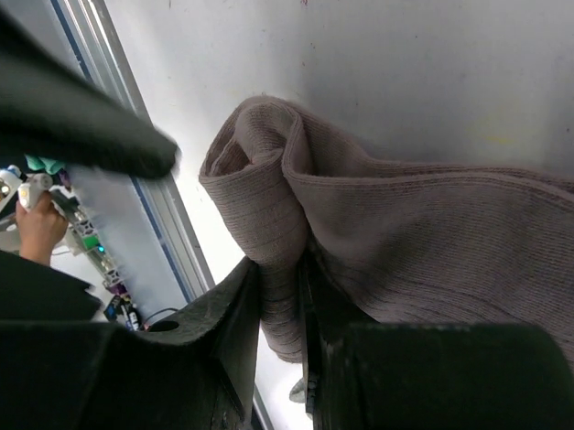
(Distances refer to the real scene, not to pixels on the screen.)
Query: What's the spatial distance between the point at <476, 44> and the point at <117, 152>? Answer in a sentence.
Result: I get 7.4 cm.
Query: Looking at this photo, what's the depth of the point at <476, 44>? Answer in a sentence.
Result: The depth is 7.4 cm.
Query: What's the length of the vector from the point at <177, 80> to the point at <202, 121>? Tell me briefly.
Result: Close to 2.5 cm.
